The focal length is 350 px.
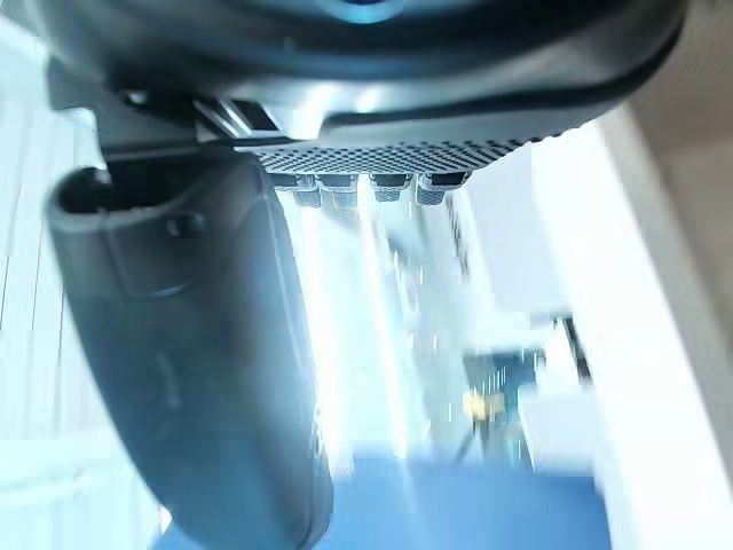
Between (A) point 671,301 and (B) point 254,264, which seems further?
(A) point 671,301

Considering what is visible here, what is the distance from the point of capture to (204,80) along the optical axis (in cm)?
4.6

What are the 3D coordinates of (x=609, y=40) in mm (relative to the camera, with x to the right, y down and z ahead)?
(31, -31, 45)

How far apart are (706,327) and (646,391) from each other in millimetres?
47

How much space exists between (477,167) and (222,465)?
9.5 cm

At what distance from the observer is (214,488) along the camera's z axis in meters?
0.061

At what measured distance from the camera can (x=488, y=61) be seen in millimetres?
45

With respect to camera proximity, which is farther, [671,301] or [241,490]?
[671,301]

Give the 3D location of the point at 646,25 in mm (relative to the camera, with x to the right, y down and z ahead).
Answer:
(36, -33, 44)

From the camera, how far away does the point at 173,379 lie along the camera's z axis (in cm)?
5.1

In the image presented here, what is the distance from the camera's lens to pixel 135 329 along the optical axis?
4.8 cm

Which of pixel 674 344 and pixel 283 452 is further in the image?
pixel 674 344

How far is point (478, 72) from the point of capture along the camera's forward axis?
1.80 inches

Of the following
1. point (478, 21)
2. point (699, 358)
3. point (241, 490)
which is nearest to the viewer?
point (478, 21)

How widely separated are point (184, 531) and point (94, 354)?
0.042 metres

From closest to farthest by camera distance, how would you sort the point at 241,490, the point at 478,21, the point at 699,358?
the point at 478,21, the point at 241,490, the point at 699,358

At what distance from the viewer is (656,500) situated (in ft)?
0.646

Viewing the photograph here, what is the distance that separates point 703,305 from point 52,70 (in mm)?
251

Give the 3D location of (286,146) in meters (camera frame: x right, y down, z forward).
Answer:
(-0.017, -0.027, 0.069)

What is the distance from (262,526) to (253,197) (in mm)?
64

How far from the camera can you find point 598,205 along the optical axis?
0.711ft

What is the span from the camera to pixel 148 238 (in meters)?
0.043

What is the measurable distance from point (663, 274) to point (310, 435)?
0.646 feet
